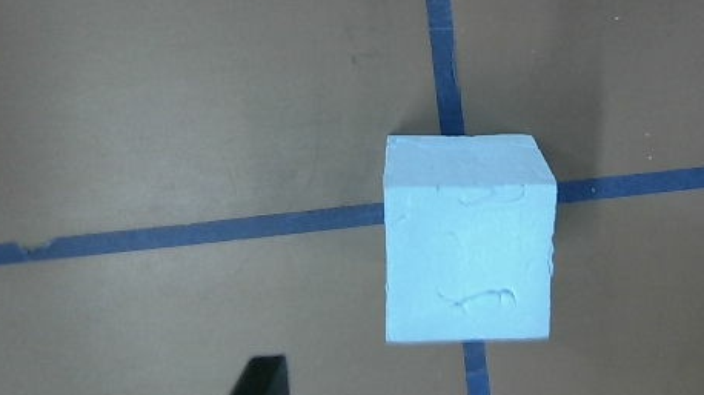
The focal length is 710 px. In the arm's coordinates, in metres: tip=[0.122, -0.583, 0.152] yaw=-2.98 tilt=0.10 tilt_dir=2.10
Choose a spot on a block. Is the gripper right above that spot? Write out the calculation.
Block: at (468, 199)
Going straight down, the gripper lands at: (475, 231)
Offset right in the picture ≈ -0.002 m
Offset up in the picture ≈ 0.012 m
Picture right, in the arm's axes = (cos(yaw), sin(yaw)) = (cos(-2.98), sin(-2.98)) = (-0.987, -0.161)
Picture up, in the arm's axes = (-sin(yaw), cos(yaw)) = (0.161, -0.987)
Move = offset right * picture right + offset up * picture up = -0.002 * (-0.987, -0.161) + 0.012 * (0.161, -0.987) = (0.004, -0.012) m
New position = tip + move = (0.122, -0.583) + (0.004, -0.012) = (0.126, -0.595) m
Length of the move = sqrt(0.004^2 + (-0.012)^2) = 0.013 m
Lined up (within 0.02 m)? 0.013 < 0.02, so yes
